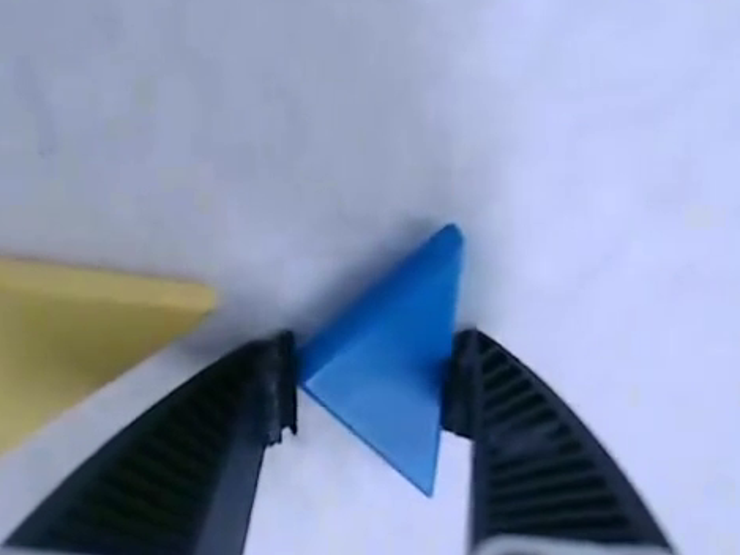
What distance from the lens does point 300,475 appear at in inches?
5.01

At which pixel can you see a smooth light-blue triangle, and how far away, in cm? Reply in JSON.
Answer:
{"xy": [399, 325], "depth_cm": 11.3}

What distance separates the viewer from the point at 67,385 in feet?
0.367

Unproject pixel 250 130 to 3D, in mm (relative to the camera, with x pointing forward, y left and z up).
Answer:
(99, 17, 21)

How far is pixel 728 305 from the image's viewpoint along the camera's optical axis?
0.402ft

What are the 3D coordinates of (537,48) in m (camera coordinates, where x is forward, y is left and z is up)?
(0.100, -0.023, 0.032)

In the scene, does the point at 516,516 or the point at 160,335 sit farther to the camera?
the point at 160,335

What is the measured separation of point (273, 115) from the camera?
99 mm

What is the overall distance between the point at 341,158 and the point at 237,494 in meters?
0.051

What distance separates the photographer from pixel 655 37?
0.334 ft

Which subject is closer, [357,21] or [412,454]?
[357,21]

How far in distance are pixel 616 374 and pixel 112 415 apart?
0.086 metres

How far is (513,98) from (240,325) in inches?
2.13

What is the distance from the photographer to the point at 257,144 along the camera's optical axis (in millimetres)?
100

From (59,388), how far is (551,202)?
8.2 centimetres

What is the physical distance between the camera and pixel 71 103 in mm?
95

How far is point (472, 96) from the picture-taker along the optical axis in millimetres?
101

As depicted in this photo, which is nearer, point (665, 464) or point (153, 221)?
point (153, 221)
